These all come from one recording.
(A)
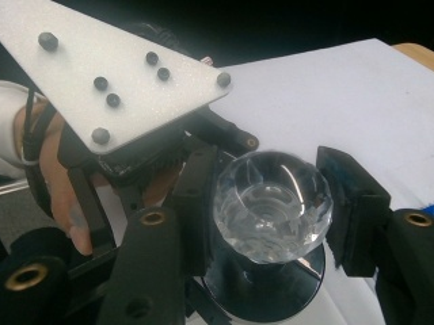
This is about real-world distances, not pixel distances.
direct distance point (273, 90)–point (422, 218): 36.1 cm
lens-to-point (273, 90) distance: 41.0 cm
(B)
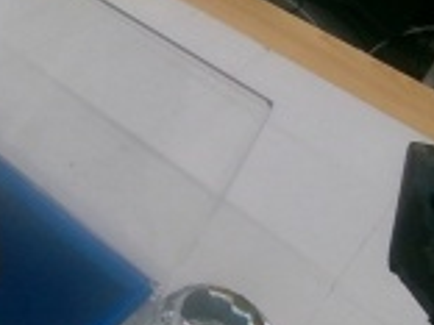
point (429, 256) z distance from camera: 9.5 cm
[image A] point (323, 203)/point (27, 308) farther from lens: point (323, 203)
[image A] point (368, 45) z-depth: 49.6 cm
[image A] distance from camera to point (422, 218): 6.9 cm
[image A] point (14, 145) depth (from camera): 23.8 cm
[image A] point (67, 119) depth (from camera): 10.3 cm
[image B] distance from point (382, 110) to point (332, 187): 12.6 cm
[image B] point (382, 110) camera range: 42.9 cm
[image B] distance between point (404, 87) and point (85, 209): 29.4 cm
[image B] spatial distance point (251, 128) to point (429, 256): 12.3 cm
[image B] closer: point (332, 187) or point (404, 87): point (332, 187)
